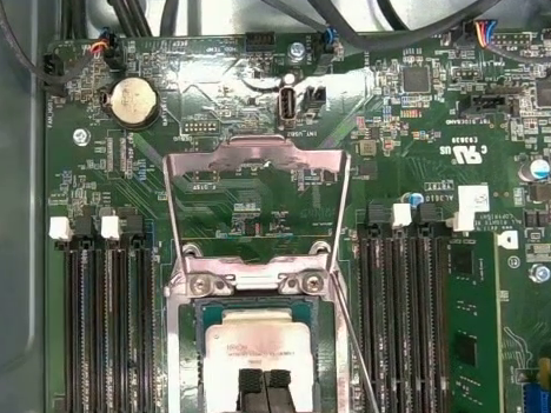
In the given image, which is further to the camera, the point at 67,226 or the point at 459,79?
the point at 459,79

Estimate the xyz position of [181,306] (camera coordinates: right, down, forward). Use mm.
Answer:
(-39, 42, 193)

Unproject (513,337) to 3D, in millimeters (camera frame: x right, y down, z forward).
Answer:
(100, 55, 204)

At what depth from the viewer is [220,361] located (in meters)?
0.186

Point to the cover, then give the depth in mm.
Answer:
(207,162), 154 mm

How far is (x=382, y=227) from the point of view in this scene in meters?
0.196

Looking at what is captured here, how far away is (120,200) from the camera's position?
19.7cm

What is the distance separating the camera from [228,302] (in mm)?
192

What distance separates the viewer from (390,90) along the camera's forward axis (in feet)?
0.682

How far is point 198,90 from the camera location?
0.202 m

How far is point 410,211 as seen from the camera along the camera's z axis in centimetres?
19.5

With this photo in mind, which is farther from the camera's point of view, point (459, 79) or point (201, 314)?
point (459, 79)

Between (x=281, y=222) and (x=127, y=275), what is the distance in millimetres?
69

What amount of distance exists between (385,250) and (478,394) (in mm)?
63

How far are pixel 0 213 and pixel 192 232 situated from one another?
0.074 meters

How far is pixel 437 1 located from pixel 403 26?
0.028 meters

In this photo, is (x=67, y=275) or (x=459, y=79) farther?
(x=459, y=79)

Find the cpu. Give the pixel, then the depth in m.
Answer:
(259,333), 0.189 m

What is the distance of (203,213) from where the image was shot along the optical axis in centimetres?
19.8
